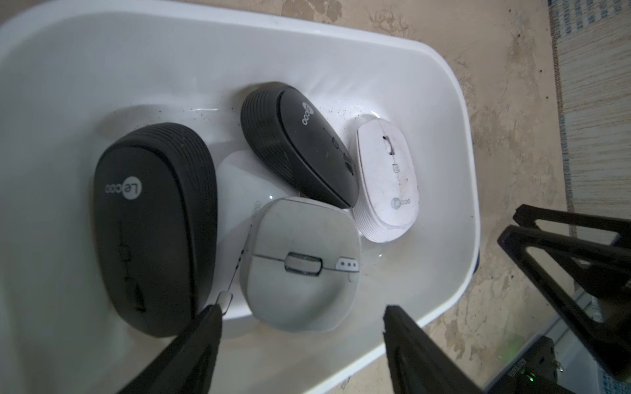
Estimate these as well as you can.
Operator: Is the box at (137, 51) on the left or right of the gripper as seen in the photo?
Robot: left
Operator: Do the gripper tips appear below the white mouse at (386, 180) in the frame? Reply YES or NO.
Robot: YES
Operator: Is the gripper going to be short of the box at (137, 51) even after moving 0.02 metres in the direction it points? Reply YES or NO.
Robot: YES
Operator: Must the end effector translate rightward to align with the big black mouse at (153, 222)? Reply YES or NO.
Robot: NO
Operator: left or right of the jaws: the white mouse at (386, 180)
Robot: right
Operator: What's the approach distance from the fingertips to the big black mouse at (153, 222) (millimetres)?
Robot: 13 millimetres
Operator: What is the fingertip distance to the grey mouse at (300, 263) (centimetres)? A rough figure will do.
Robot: 2 centimetres
